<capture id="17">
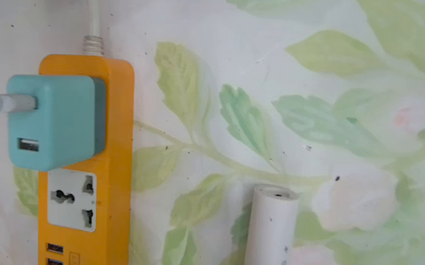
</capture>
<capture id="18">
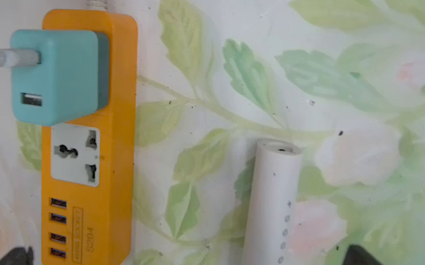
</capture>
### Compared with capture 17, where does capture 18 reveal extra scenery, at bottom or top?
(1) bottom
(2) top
1

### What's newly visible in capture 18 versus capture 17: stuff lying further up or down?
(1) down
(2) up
1

